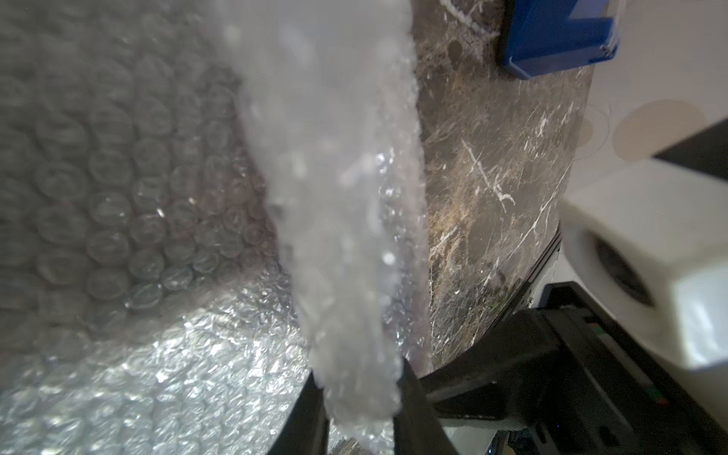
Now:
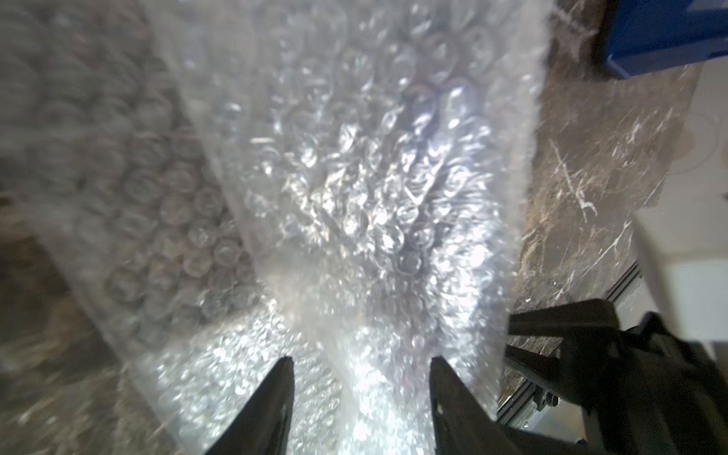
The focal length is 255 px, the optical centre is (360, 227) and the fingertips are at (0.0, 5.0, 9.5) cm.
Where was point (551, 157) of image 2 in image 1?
[465, 157]
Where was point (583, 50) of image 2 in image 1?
[486, 52]
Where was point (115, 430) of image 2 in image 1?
out of view
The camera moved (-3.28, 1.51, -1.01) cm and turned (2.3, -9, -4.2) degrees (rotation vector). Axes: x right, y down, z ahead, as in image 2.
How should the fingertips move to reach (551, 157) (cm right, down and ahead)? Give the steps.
Match in image 1: (465, 157)
Lens distortion: small
Without the rotation = (465, 157) rotated by (-2.3, 9, 4.2) degrees = (519, 172)
Disparity in x = 519 - 551 = -32 px
Pixels from centre = 519 - 360 = 159 px
Depth = (focal length × move right - pixels from centre × move ahead) / disparity = (255 × (-3.28) - 159 × (-1.01)) / (-32) = (-836.4 - (-160.59)) / (-32) = -675.81 / (-32) = 21.1 cm
Right of the camera ≈ 15.8 cm
Down from the camera ≈ -5.4 cm
From the fingertips = (right, down, depth) - fingertips = (15.8, -5.4, 21.1) - (0.0, 5.0, 9.5) = (15.8, -10.4, 11.6) cm
Between the fingers? no
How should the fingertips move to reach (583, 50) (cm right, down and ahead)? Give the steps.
Match in image 1: (486, 52)
Lens distortion: small
Without the rotation = (486, 52) rotated by (-2.3, 9, 4.2) degrees = (550, 62)
Disparity in x = 550 - 583 = -33 px
Pixels from centre = 550 - 360 = 190 px
Depth = (focal length × move right - pixels from centre × move ahead) / disparity = (255 × (-3.28) - 190 × (-1.01)) / (-33) = (-836.4 - (-191.9)) / (-33) = -644.5 / (-33) = 19.5 cm
Right of the camera ≈ 17.1 cm
Down from the camera ≈ -12.7 cm
From the fingertips = (right, down, depth) - fingertips = (17.1, -12.7, 19.5) - (0.0, 5.0, 9.5) = (17.1, -17.7, 10.0) cm
Between the fingers? no
